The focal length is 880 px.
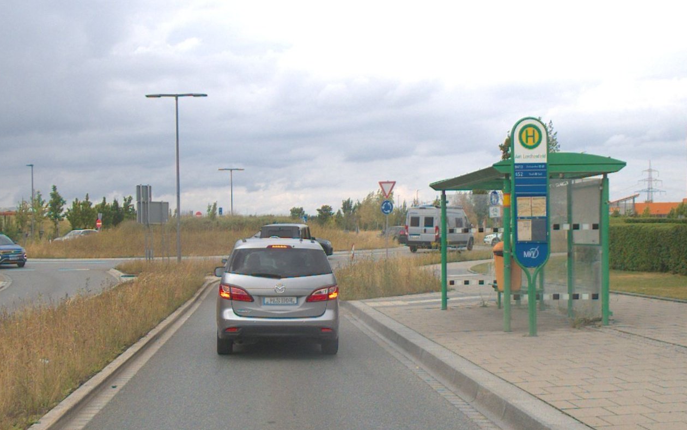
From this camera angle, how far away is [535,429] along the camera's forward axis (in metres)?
7.24

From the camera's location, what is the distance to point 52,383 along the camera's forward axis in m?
8.40

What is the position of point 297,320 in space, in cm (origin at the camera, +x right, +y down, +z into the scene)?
(-61, 133, 1167)

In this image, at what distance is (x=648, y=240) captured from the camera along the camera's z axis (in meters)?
27.2

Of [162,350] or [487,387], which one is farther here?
[162,350]

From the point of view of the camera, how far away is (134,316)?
14.2m

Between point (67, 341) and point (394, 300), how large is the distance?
11.3m

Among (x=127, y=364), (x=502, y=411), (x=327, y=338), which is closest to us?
(x=502, y=411)

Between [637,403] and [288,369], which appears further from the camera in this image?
[288,369]

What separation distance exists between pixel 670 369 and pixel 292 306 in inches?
190

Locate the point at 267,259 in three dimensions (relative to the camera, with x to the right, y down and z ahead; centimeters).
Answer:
(-102, 56, 1172)

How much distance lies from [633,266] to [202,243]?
92.3 ft

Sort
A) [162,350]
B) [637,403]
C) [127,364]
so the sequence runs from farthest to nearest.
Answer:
[162,350] → [127,364] → [637,403]

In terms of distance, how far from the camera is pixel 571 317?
48.2 feet

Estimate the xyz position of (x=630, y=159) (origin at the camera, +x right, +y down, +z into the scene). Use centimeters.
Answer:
(422, -77, 1330)

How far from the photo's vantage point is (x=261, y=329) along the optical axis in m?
11.6

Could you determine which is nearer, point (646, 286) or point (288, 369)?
point (288, 369)

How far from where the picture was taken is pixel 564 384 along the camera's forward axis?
8576mm

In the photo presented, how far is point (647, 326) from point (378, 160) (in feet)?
83.3

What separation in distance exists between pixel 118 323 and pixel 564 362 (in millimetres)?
6545

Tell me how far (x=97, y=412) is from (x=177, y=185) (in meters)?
28.9

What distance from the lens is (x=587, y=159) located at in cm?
1337

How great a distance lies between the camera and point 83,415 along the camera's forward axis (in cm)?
769
